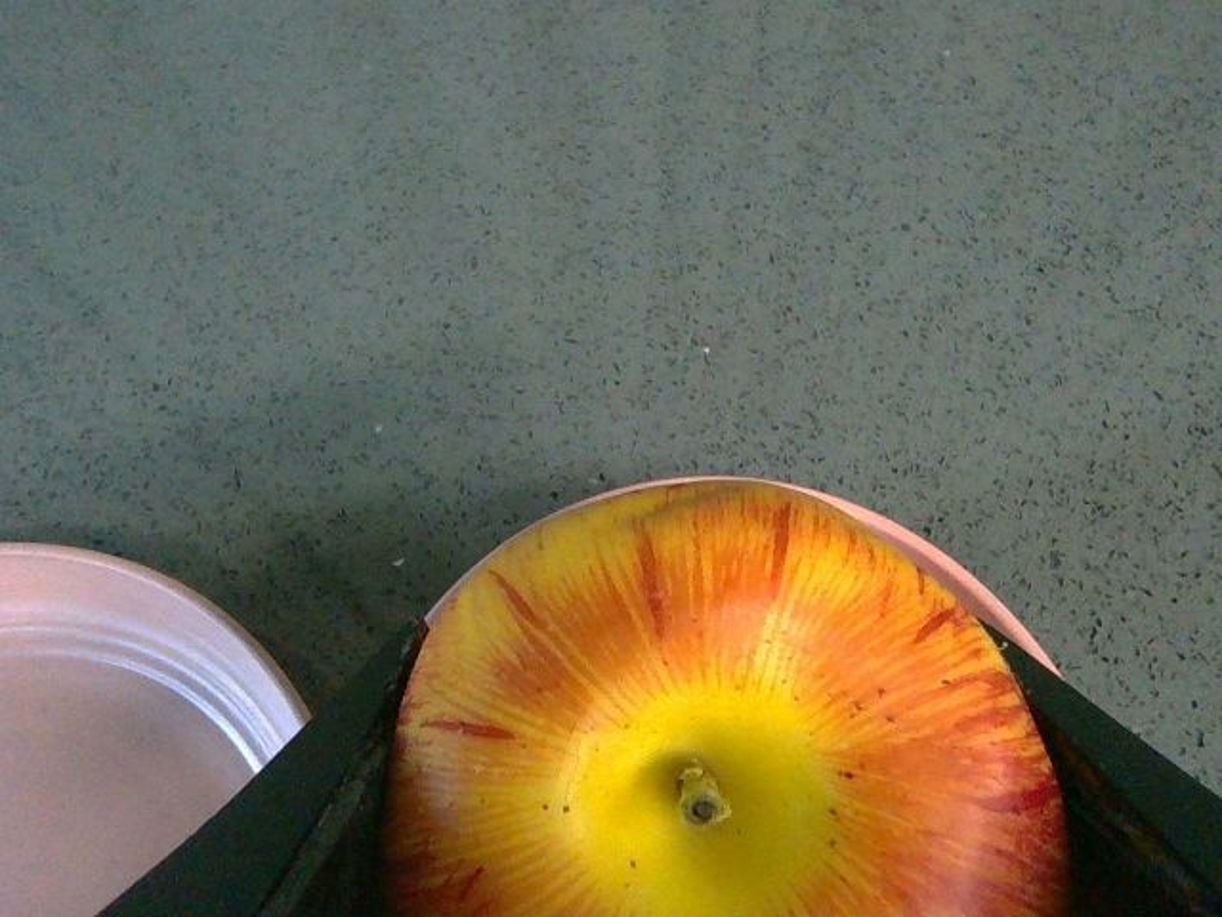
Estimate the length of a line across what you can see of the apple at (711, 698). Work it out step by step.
Physical size ≈ 6.2 cm
Opposite edges: (405, 698), (1022, 698)
Size in pixels = 1022 − 405 = 617 px
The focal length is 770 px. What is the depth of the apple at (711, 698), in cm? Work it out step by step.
Depth = focal length × physical size ÷ size in pixels = 770 × 6.2 ÷ 617 = 7.7 cm
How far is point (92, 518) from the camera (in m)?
0.215
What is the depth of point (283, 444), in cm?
22.6
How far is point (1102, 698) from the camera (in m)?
0.188
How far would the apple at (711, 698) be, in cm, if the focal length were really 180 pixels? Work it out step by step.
Depth = focal length × physical size ÷ size in pixels = 180 × 6.2 ÷ 617 = 1.8 cm
